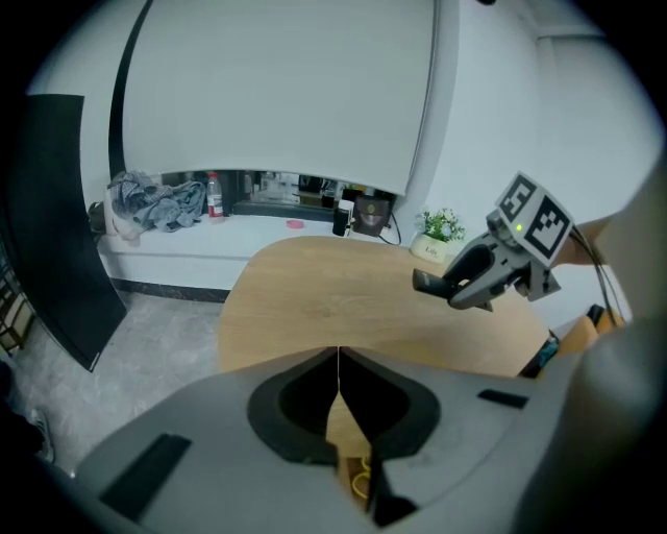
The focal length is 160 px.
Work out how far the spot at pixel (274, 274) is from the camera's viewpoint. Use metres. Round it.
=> 0.28 m
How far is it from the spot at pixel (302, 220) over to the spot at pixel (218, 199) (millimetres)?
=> 425 mm
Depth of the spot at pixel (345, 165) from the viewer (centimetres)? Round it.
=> 62 cm
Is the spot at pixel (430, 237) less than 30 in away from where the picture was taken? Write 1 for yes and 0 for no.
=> 1
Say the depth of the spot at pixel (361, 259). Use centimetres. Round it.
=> 40 cm
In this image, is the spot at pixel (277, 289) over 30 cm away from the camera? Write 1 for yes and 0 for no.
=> 0
